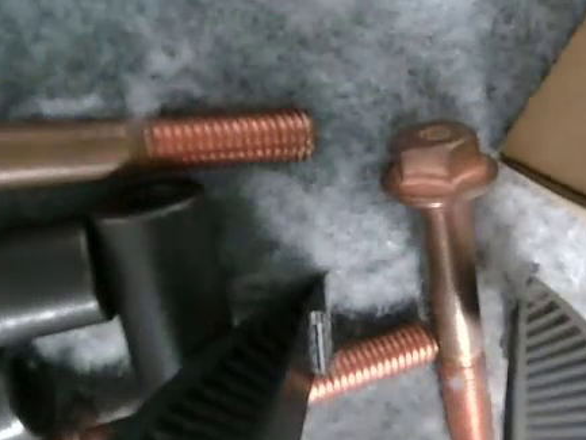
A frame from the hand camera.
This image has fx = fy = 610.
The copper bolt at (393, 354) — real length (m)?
0.024
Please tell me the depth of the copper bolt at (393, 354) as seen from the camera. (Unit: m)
0.116
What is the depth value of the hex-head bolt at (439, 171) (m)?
0.101
